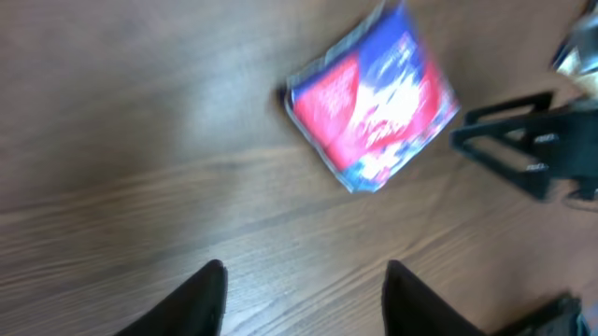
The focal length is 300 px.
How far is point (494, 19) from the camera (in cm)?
35.7
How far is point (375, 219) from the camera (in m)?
0.348
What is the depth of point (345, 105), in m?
0.247
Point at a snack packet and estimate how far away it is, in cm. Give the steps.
Location: (370, 103)
Opposite edges: (315, 148), (427, 58)
Apparent span = √((427 - 315)² + (148 - 58)²) = 144 px
True span ≈ 12.7 cm
Depth = focal length · true span / apparent span = 300 · 12.7 / 144 = 26.5 cm
